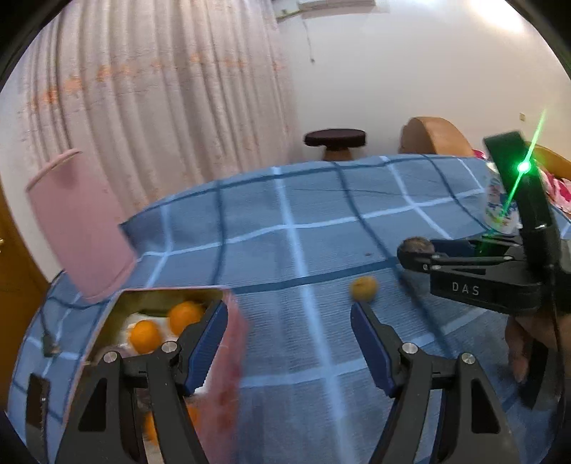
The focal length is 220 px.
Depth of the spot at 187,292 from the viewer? Somewhere near 18.5 centimetres.
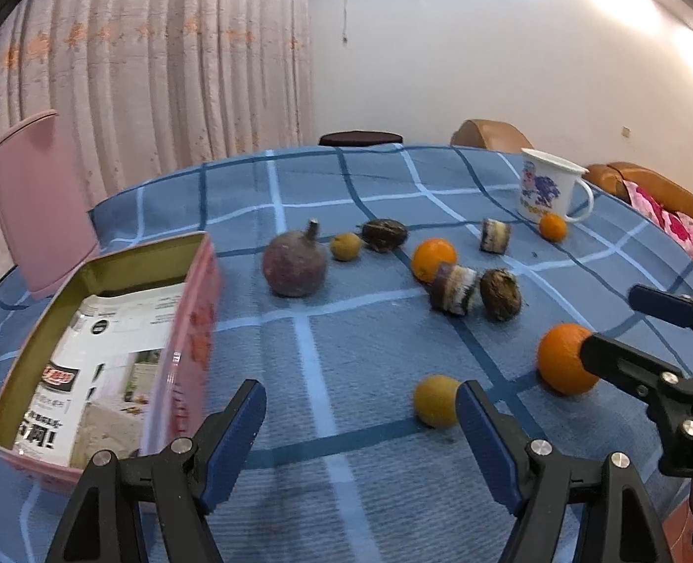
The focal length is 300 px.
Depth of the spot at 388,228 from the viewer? Somewhere near 27.2 centimetres.
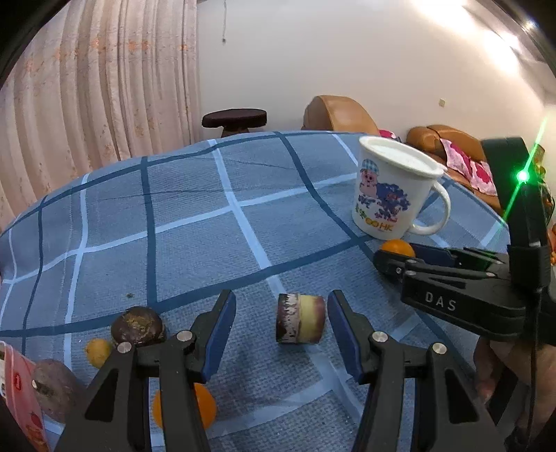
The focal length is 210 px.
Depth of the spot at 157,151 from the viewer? Somewhere near 145.5 centimetres.
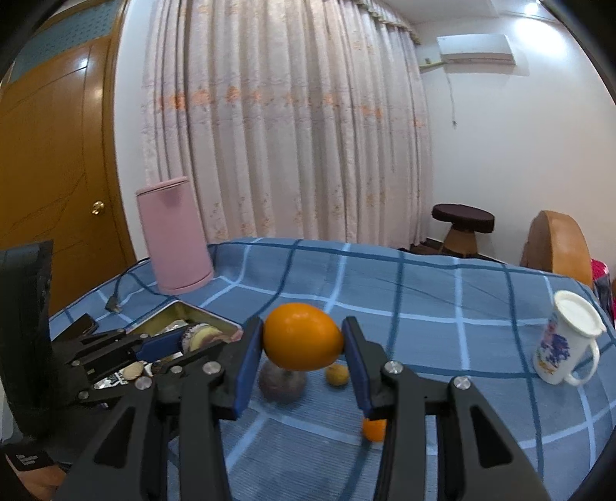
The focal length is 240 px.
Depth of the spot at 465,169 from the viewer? Somewhere near 182.2 centimetres.
